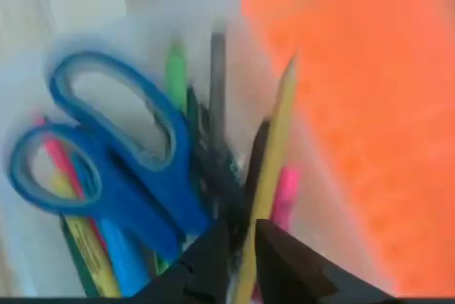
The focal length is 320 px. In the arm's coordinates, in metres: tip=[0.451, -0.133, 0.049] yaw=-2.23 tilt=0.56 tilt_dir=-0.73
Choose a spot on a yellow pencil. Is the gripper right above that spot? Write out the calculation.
Yellow pencil: pixel (85, 238)
Spot straight below the gripper: (234, 234)
Offset right in the image ~ -0.067 m
Offset up in the image ~ -0.002 m
Image right, in the arm's axes = (cos(yaw), sin(yaw)) = (cos(-2.23), sin(-2.23)) = (-0.612, -0.790)
Image up, in the arm's axes = (-sin(yaw), cos(yaw)) = (0.790, -0.612)
Move = offset right * image right + offset up * image up = -0.067 * (-0.612, -0.790) + (-0.002) * (0.790, -0.612) = (0.039, 0.054) m
New position = tip + move = (0.451, -0.133) + (0.039, 0.054) = (0.490, -0.079) m
Distance to move = sqrt(0.039**2 + 0.054**2) = 0.067 m
Lined up (within 0.02 m)? 0.067 >= 0.02, so no
